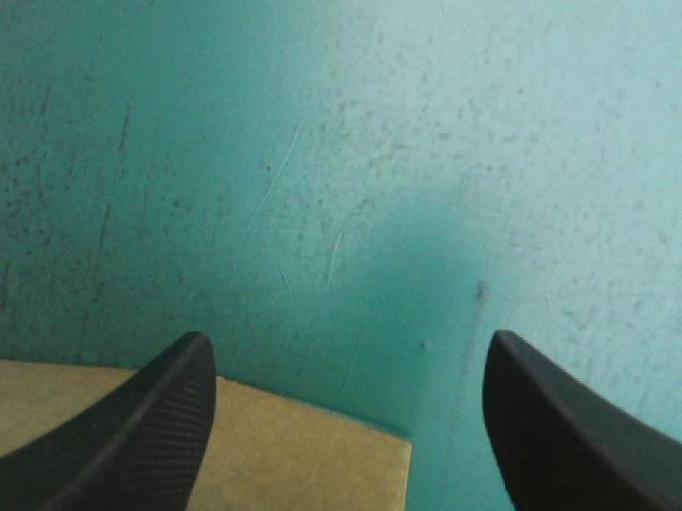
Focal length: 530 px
Tell me the distance between the camera and pixel (94,395). Give it in cm.
24.8 centimetres
Tell me how far into the scene pixel (253,171) sits, measured from the camera. Give it in cm.
26.4 centimetres
How far would I have to move to get from pixel (614,291) to pixel (287,188) in a straight line in cm?
15.9 centimetres
From this vantage point, how far off is pixel (287,188) in cm?
26.1 centimetres
what is distance of pixel (614,291) to the camera
Give it in cm.
23.9 centimetres
Give the 3D distance separating pixel (94,395) and pixel (272,236). Give it in cm.
11.0 centimetres
